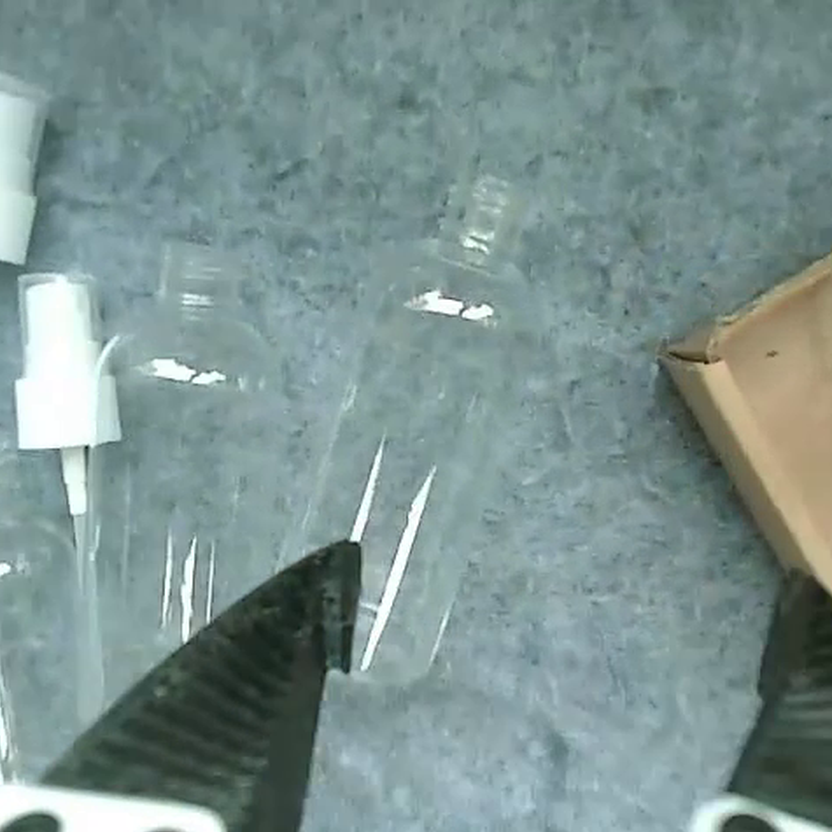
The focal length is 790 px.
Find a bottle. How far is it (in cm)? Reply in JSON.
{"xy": [403, 473], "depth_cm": 20.2}
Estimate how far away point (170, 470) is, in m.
0.206
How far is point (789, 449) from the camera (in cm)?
19.4
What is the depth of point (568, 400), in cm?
19.8
